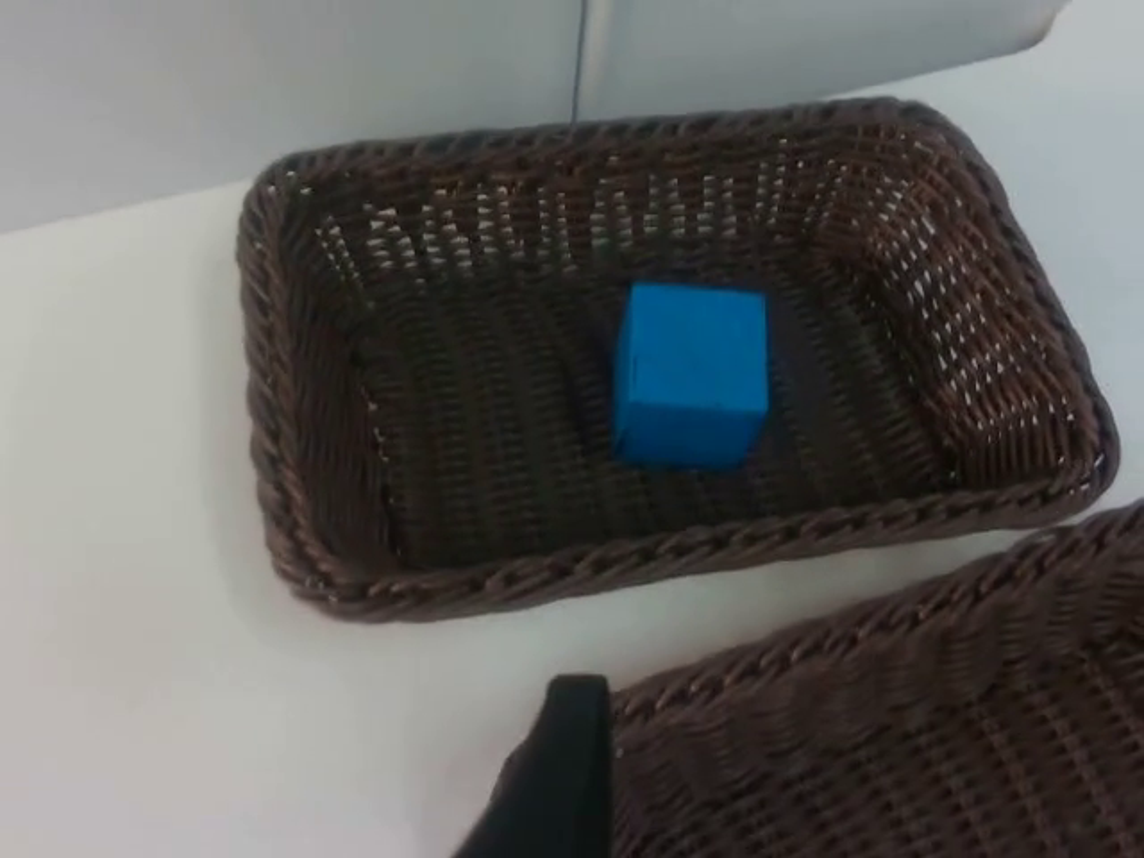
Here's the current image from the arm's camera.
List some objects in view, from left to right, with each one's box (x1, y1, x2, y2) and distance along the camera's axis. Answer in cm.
1. brown wicker basket: [240, 100, 1119, 618], 45.0 cm
2. blue cube: [613, 282, 769, 470], 38.3 cm
3. brown wicker basket: [613, 506, 1144, 858], 39.3 cm

